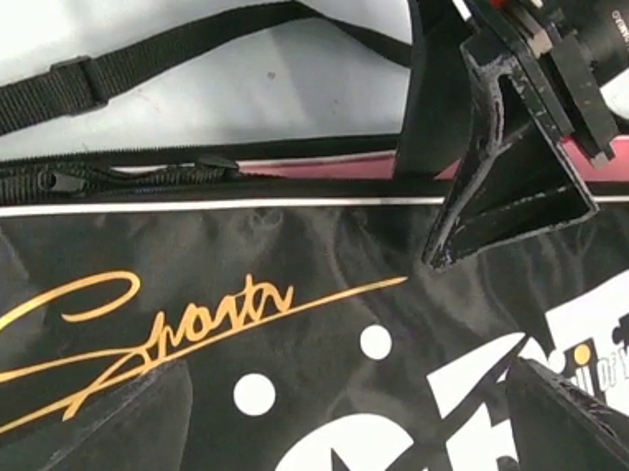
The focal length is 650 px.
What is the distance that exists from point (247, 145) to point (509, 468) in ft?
0.718

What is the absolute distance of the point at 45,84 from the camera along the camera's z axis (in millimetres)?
297

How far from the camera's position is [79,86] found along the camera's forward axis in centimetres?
30.4

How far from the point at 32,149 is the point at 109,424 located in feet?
0.727

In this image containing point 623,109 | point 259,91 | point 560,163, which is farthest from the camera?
point 623,109

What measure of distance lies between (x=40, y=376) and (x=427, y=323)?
178mm

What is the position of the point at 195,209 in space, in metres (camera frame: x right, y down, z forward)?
(-0.052, -0.011, 0.289)

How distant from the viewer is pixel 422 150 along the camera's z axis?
1.065 feet

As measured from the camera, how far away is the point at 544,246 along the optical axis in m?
0.360

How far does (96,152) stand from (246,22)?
4.32 inches

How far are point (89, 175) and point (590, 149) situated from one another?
0.204 metres

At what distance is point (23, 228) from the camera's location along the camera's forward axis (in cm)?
25.9

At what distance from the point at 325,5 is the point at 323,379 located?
21.5 centimetres

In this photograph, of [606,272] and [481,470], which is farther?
[606,272]

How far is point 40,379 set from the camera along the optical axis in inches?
9.78

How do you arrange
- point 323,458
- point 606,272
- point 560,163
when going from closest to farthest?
point 560,163
point 323,458
point 606,272

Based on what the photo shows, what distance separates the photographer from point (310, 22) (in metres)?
0.370

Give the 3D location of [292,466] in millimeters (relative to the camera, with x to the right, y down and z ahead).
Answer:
(-10, 101, 276)

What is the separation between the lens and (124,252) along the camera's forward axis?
0.272 m

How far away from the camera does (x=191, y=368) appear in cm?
27.1

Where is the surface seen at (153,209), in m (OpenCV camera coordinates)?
(-0.068, -0.010, 0.281)

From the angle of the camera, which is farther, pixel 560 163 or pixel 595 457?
pixel 560 163

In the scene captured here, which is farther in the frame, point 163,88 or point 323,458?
point 163,88
